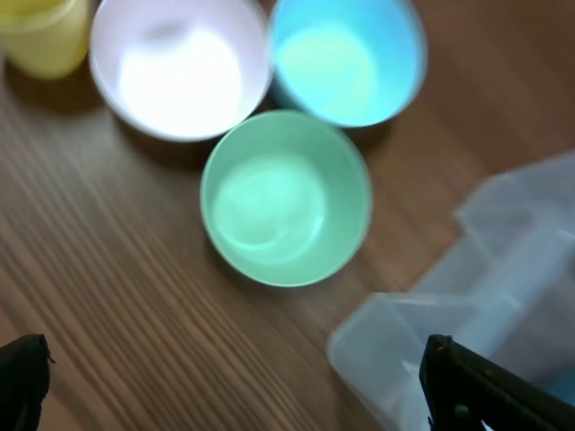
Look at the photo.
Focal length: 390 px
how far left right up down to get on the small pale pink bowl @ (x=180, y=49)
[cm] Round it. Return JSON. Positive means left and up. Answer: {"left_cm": 4, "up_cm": 6}
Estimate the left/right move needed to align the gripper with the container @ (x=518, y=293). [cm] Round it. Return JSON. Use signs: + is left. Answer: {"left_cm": -14}
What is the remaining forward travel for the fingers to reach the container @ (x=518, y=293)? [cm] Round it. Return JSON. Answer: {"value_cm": 8}
